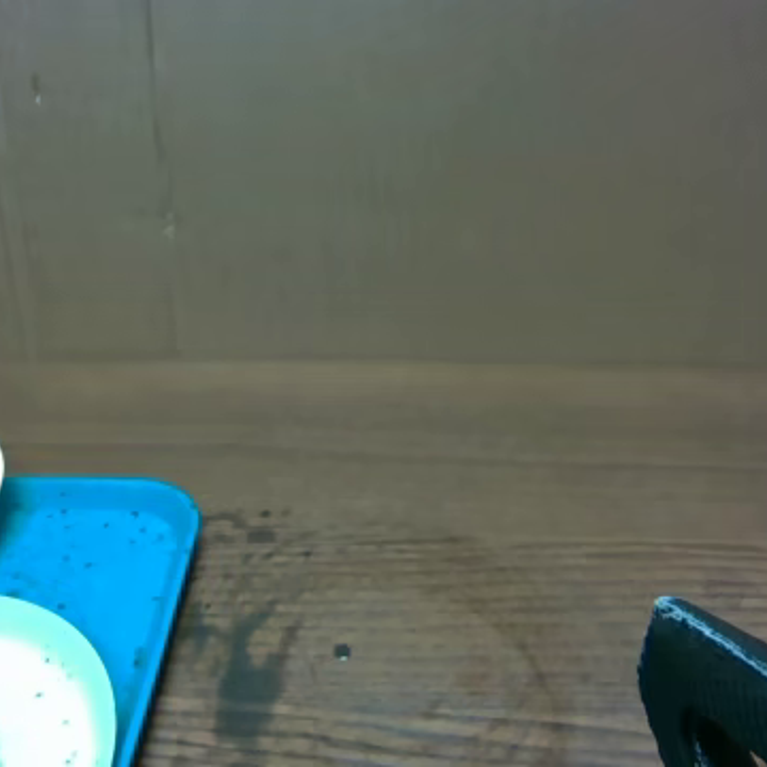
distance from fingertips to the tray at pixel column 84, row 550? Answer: approximately 12.9 inches
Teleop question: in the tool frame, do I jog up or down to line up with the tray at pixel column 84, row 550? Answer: down
